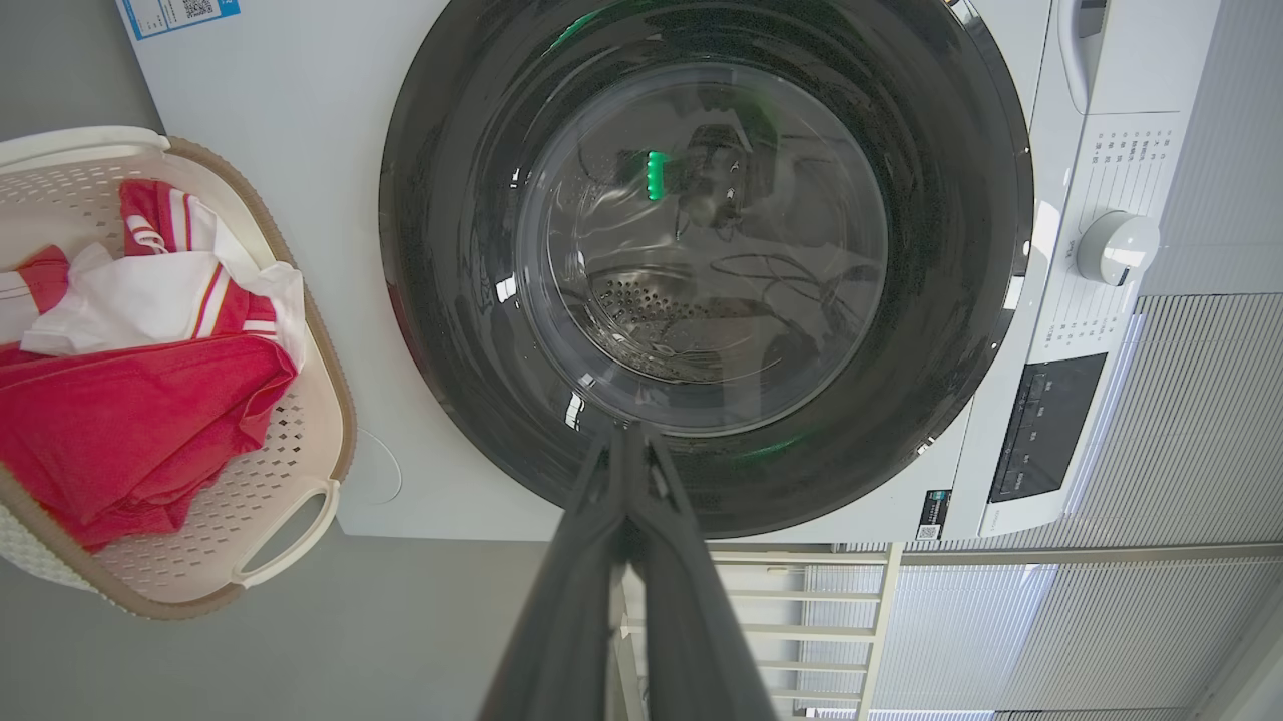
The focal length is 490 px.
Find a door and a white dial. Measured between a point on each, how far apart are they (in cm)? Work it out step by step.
Door: pixel (702, 250), depth ≈ 38.9 cm
White dial: pixel (1119, 244), depth ≈ 31.1 cm
Gap across the image ≈ 27.0 cm
Depth gap = 38.9 − 31.1 = 7.8 cm
Distance = √(gap across the image² + depth gap²) = √(27.0² + 7.8²) = 28.1 cm
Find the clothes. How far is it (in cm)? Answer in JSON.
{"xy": [131, 421], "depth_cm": 29.8}
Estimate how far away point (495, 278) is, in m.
0.38
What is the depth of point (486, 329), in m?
0.39
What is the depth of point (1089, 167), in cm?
31.1
